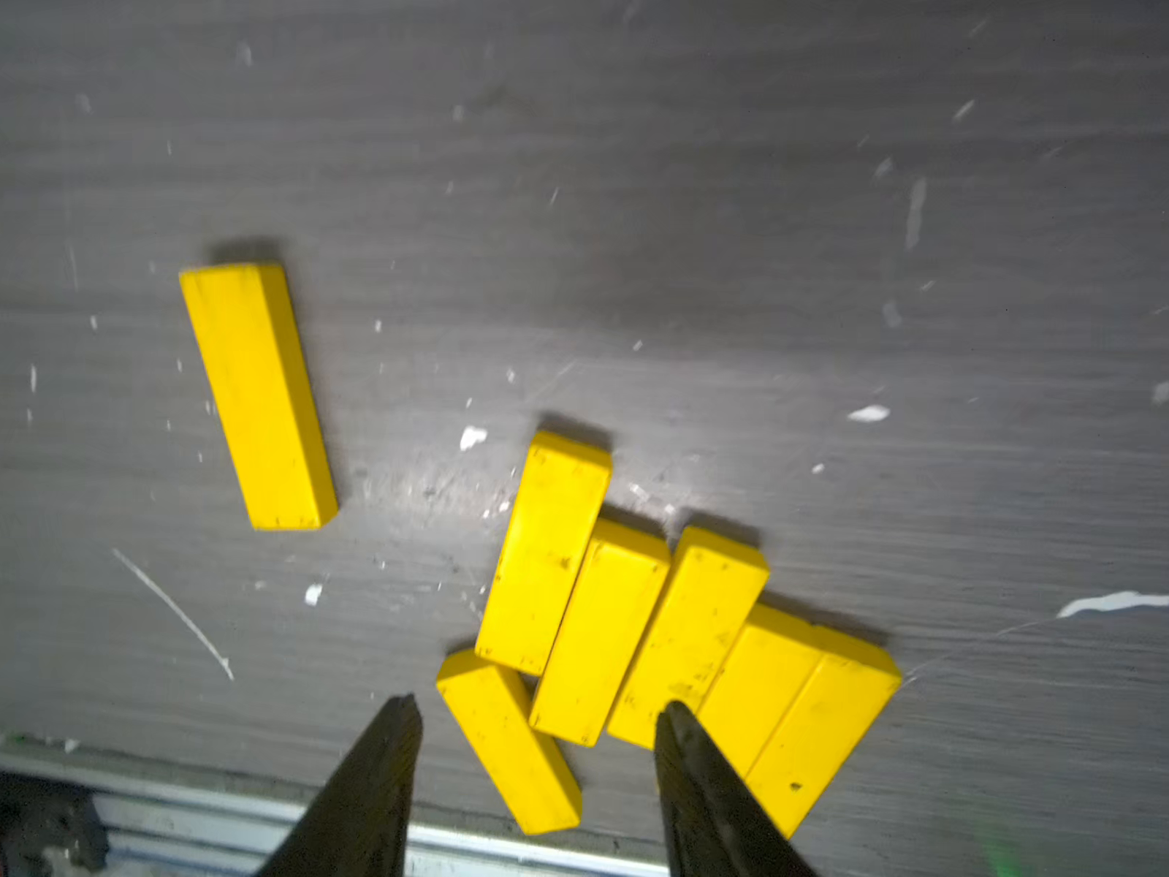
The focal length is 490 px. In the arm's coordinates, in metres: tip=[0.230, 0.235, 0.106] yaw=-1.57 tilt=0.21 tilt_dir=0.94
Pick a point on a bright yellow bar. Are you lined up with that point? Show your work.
Bright yellow bar: pixel (237, 297)
Going straight down, the gripper lands at: (601, 509)
Offset right in the image ≈ -0.126 m
Offset up in the image ≈ 0.066 m
Image right, in the arm's axes = (cos(yaw), sin(yaw)) = (cos(-1.57), sin(-1.57)) = (0.001, -1.000)
Image up, in the arm's axes = (-sin(yaw), cos(yaw)) = (1.000, 0.001)
Move = offset right × image right + offset up × image up = -0.126 × (0.001, -1.000) + 0.066 × (1.000, 0.001) = (0.066, 0.126) m
Target = tip + move = (0.230, 0.235) + (0.066, 0.126) = (0.296, 0.361) m
Length of the move = √(0.066² + 0.126²) = 0.142 m
Lined up (within 0.02 m)? 0.142 ≥ 0.02, so no
